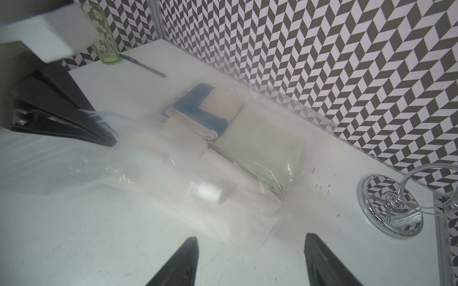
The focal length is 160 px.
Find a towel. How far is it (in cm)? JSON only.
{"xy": [207, 108], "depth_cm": 49.8}
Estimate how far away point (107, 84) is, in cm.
51.0
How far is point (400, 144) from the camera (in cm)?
42.0
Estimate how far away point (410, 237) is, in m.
0.375
